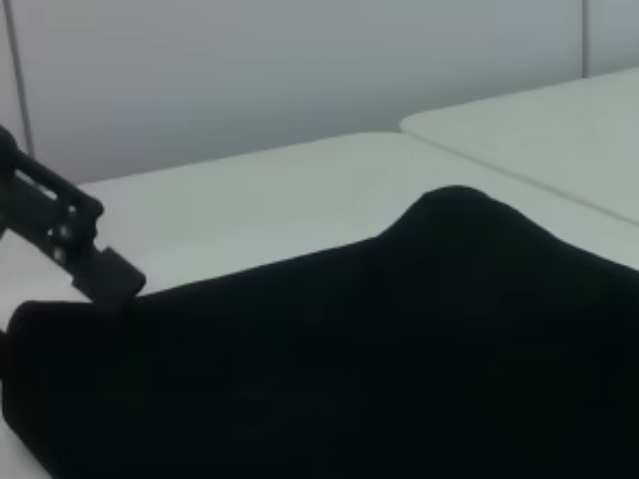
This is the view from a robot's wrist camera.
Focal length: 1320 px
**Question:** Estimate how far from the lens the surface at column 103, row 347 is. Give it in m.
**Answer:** 0.542 m

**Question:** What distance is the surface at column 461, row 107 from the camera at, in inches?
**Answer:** 35.4 in

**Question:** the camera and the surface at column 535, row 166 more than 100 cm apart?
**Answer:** no

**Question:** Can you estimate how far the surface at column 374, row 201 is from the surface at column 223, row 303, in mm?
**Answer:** 170 mm

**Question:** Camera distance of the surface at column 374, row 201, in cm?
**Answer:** 72.2 cm

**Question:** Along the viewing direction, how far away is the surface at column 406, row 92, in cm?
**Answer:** 92.2 cm

